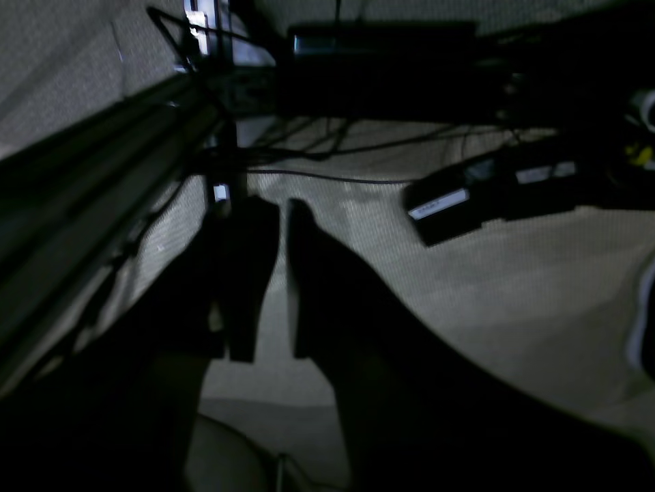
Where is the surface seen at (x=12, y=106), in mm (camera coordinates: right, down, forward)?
(-271, -121, 294)

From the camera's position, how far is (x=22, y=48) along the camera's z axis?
271 millimetres

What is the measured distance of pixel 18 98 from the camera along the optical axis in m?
0.291

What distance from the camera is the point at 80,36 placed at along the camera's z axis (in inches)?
10.53

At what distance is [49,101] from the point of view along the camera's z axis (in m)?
0.292

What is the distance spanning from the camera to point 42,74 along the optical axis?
282 millimetres

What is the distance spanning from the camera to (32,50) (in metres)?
0.272

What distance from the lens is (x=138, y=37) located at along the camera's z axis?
268mm

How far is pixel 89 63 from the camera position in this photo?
27.8cm

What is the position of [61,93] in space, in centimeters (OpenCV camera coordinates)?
(-22.2, -12.7, 28.9)

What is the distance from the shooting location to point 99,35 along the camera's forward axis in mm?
268
